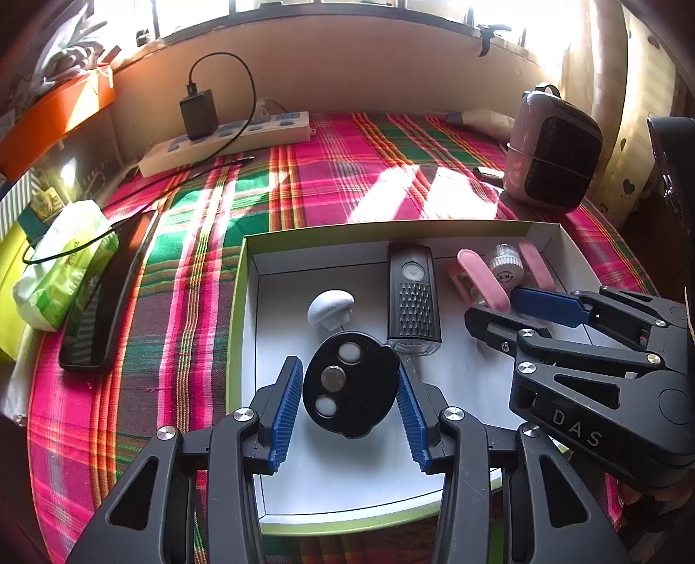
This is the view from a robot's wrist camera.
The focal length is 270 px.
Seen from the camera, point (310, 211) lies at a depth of 0.210m.
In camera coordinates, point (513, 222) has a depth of 0.160m.
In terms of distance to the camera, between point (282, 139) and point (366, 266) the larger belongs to point (282, 139).
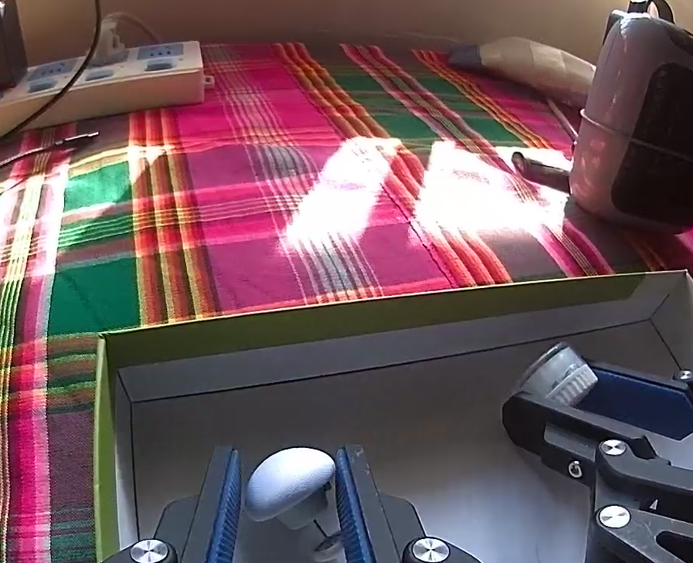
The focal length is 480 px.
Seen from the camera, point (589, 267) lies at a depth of 0.230m.
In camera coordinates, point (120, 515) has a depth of 0.095m.
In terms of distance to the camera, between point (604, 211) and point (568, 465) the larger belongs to point (604, 211).
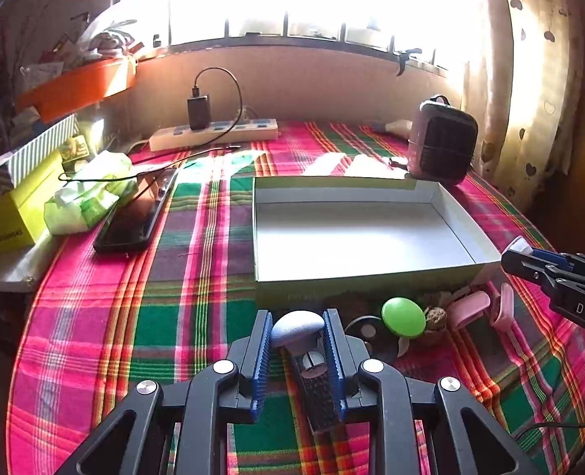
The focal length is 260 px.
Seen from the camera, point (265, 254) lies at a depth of 0.228m.
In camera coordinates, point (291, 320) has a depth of 0.105m.
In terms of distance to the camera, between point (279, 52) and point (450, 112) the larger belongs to point (279, 52).
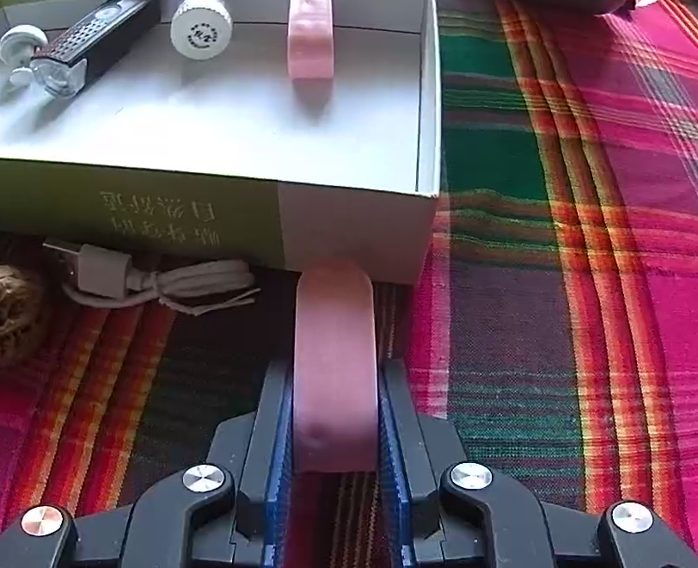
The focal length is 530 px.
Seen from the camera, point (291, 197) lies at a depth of 0.121m.
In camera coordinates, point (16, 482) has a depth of 0.109m.
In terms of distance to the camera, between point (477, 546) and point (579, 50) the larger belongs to point (579, 50).
